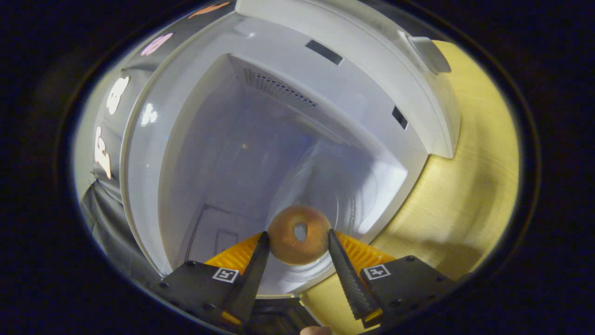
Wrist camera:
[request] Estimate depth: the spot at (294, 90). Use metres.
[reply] 0.08 m
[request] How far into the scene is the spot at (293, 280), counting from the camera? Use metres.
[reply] 0.16 m
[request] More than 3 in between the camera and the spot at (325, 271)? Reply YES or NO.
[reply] YES
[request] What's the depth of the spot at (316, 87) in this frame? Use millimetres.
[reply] 67 mm
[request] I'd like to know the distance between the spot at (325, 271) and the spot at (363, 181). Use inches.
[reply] 5 in
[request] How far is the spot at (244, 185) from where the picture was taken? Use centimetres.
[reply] 29 cm
